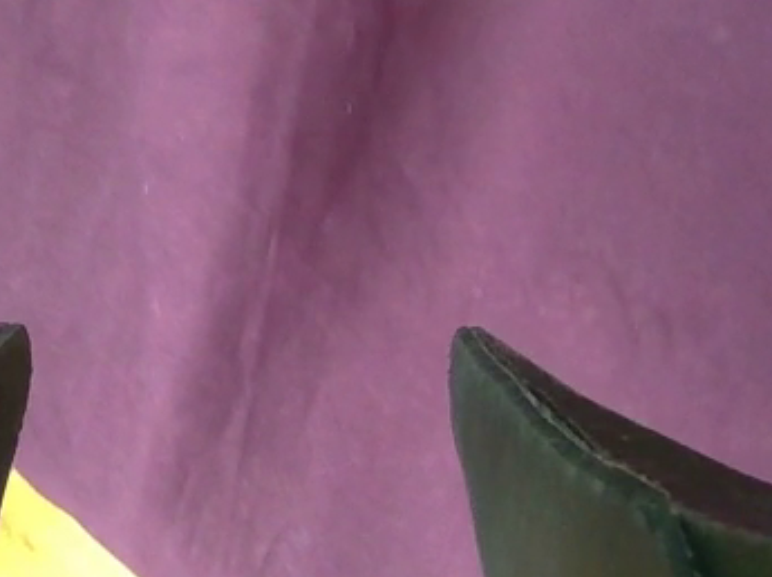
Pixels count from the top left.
Q1. What is the fingertip distance to the purple cloth @ column 247, row 50? Give it in m.
A1. 0.094 meters

